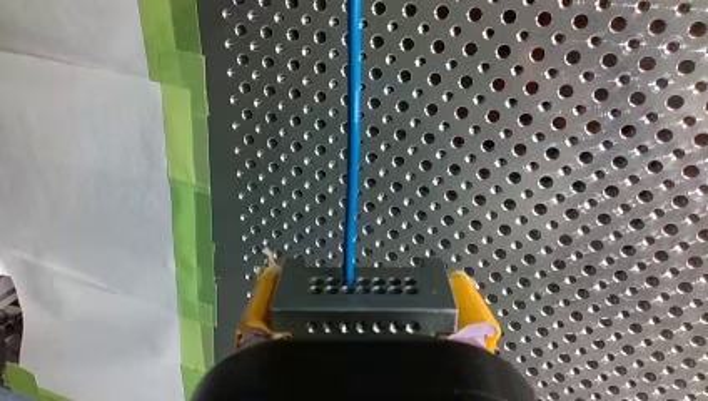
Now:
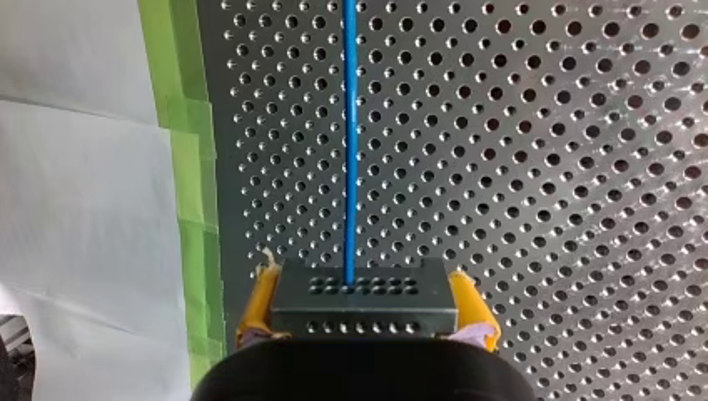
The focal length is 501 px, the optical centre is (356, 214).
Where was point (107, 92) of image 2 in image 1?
[96, 42]
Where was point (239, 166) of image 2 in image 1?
[233, 123]
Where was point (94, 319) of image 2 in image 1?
[82, 281]
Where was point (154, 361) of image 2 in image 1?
[143, 324]
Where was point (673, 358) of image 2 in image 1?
[669, 330]
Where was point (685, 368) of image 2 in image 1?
[681, 340]
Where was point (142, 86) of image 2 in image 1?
[132, 36]
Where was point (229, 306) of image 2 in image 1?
[220, 269]
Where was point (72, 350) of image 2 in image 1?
[60, 311]
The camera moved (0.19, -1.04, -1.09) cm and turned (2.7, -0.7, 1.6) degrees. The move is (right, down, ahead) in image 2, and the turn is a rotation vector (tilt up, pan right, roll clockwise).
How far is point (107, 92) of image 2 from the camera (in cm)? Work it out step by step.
In image 1: (96, 42)
Lens distortion: small
With the camera's turn undone = (96, 42) rotated by (-2.7, 0.7, -1.6) degrees = (103, 76)
Disparity in y = 76 - 92 = -16 px
Pixels from centre = 76 - 214 = -138 px
Depth = (focal length · move down - pixels from centre · move ahead) / disparity = (501 · (-1.04) - (-138) · (-1.09)) / (-16) = (-521.04 - 150.42) / (-16) = -671.46 / (-16) = 42.0 cm
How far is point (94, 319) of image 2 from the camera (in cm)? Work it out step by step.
In image 1: (82, 281)
Lens distortion: small
With the camera's turn undone = (82, 281) rotated by (-2.7, 0.7, -1.6) degrees = (90, 312)
Disparity in y = 312 - 319 = -7 px, too small to triangulate
Estimated depth ≈ 56.3 cm
